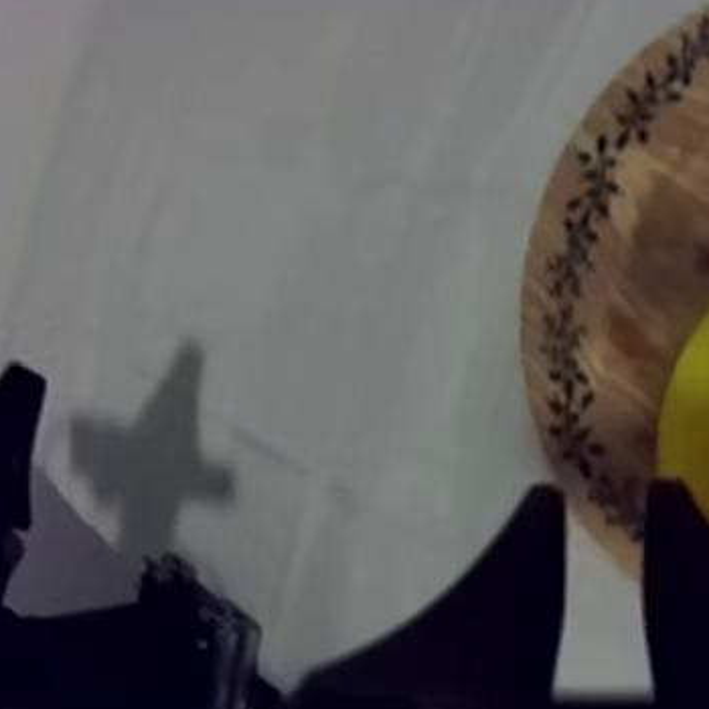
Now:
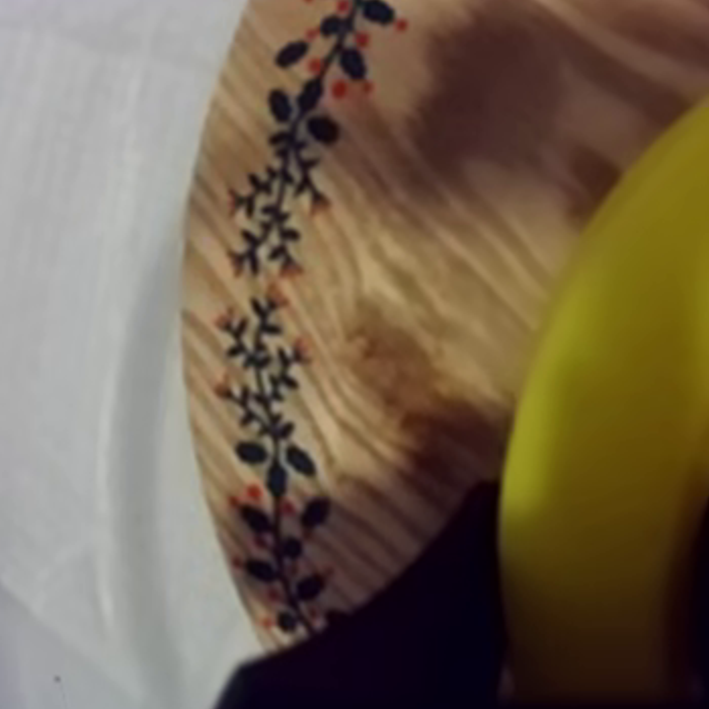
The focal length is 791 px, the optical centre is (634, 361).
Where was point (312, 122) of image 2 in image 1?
[585, 233]
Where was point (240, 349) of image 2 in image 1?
[551, 330]
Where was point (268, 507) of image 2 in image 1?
[563, 401]
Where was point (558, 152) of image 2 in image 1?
[691, 244]
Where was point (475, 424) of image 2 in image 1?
[661, 357]
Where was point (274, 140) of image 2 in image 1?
[567, 241]
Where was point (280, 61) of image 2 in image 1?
[568, 207]
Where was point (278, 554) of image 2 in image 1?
[567, 422]
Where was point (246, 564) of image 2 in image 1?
[549, 429]
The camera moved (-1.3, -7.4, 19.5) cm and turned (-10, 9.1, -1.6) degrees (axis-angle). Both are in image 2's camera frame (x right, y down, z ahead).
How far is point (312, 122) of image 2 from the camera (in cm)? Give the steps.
Match in image 1: (585, 233)
Lens distortion: too large to triangulate
Estimated depth ≈ 13.6 cm
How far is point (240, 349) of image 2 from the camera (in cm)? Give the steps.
Match in image 1: (551, 330)
Lens distortion: too large to triangulate
Estimated depth ≈ 14.2 cm
